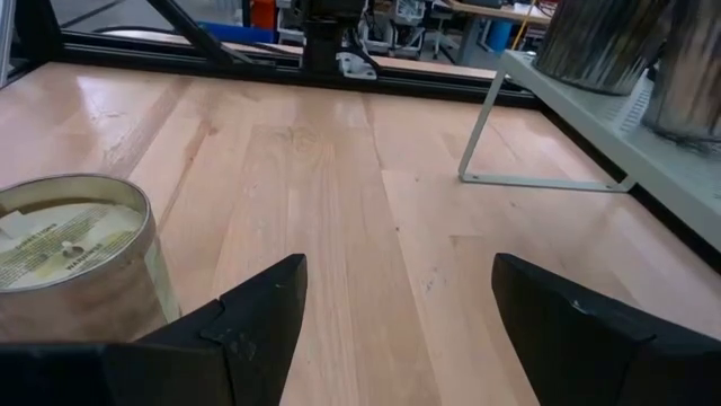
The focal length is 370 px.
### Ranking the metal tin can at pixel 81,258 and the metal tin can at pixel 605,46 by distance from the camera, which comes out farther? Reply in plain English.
Depth comparison of the metal tin can at pixel 81,258 and the metal tin can at pixel 605,46: the farther is the metal tin can at pixel 605,46.

